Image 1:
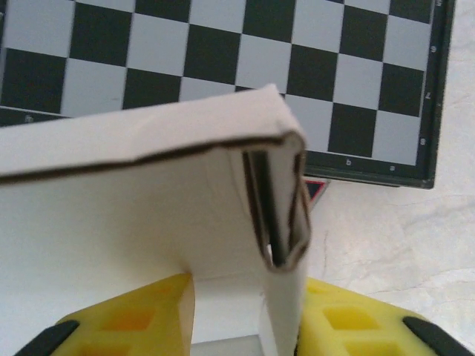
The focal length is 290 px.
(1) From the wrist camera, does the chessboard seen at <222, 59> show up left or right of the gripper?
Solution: left
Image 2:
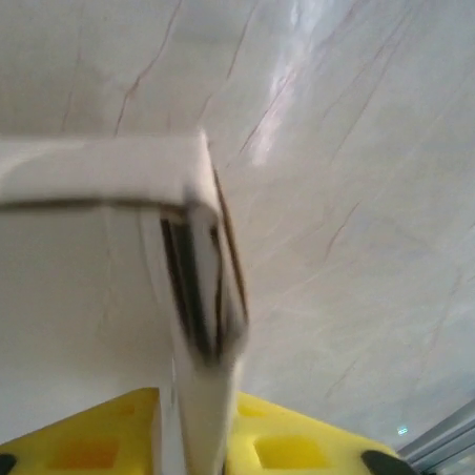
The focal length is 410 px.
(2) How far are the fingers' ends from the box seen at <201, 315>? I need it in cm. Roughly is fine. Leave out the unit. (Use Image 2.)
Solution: 2
